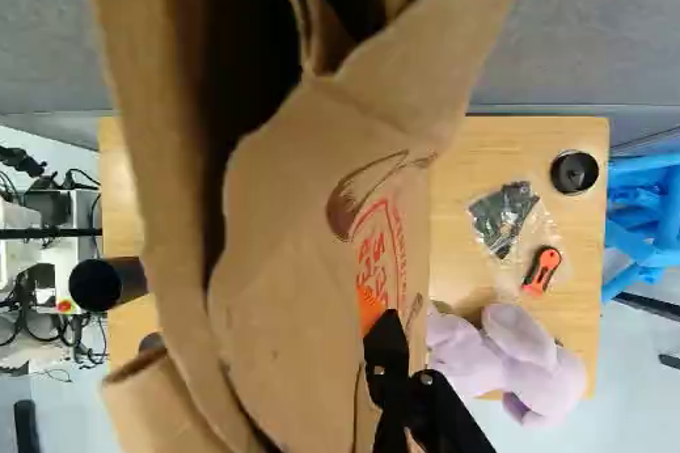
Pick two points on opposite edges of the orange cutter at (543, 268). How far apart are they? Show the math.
True size ≈ 10.4 cm
Opposite edges: (531, 293), (553, 248)
Apparent size = √((553 − 531)² + (293 − 248)²) = 50 px
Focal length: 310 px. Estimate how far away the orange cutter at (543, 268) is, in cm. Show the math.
Depth = focal length × true size / apparent size = 310 × 10.4 / 50 = 64.5 cm
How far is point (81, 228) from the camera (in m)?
0.804
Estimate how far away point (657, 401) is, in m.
1.376
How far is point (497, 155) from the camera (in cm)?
63.9
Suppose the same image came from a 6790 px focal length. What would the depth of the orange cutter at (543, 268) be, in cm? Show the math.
Depth = focal length × true size / apparent size = 6790 × 10.4 / 50 = 1412.3 cm
